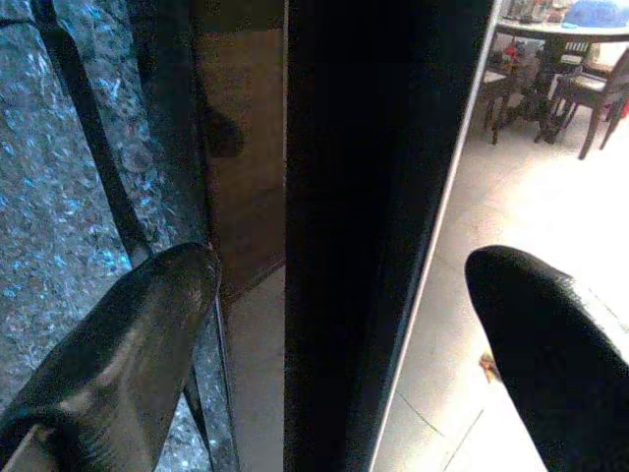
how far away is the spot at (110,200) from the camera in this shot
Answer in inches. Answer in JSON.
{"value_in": 4.1}

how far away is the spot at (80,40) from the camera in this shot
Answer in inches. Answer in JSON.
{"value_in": 3.3}

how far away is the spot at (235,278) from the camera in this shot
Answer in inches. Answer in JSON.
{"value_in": 4.4}

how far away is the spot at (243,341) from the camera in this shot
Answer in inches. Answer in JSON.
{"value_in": 4.9}

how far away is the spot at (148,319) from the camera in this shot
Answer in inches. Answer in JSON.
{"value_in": 2.5}

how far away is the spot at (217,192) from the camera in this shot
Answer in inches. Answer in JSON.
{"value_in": 3.7}

